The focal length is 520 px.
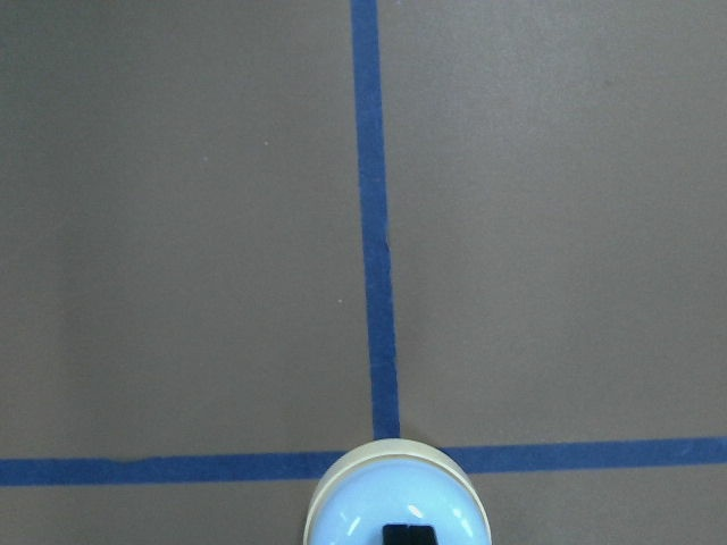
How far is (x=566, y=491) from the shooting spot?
7.60 inches

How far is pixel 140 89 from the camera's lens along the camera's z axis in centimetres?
19.8

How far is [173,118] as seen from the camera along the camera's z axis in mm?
198

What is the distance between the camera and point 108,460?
19.4 cm

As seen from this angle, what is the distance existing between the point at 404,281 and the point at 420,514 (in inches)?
3.12

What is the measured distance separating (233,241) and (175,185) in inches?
1.20

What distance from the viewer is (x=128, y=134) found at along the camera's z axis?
7.78 inches

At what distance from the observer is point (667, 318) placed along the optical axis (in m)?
0.195

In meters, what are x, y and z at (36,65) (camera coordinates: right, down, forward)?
(-0.124, -0.078, 0.198)

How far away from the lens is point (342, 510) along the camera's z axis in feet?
0.540

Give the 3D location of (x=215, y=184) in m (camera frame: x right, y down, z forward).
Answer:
(-0.056, -0.032, 0.197)

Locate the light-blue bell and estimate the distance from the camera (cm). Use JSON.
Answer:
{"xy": [398, 512], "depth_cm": 16.0}

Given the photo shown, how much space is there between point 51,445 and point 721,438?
249 mm

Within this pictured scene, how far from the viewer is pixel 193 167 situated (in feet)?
0.646

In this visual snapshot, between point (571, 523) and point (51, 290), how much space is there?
0.212 meters
